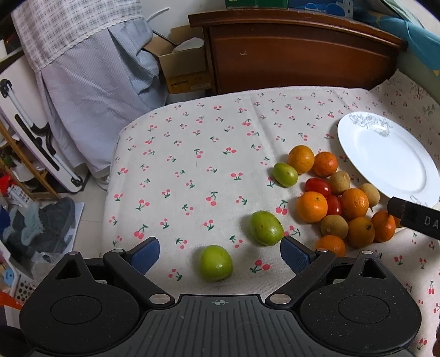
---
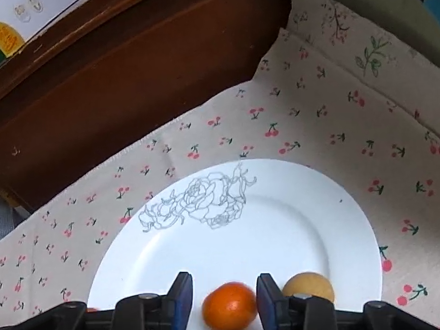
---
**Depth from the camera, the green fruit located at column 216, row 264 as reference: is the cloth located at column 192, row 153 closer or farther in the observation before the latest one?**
Farther

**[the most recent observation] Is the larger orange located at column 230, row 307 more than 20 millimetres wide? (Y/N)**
Y

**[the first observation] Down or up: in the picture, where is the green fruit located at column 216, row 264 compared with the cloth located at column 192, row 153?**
Down

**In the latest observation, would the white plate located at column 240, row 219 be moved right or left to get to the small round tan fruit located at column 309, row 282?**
Right

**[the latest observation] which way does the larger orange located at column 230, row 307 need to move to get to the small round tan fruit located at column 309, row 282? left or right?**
Right

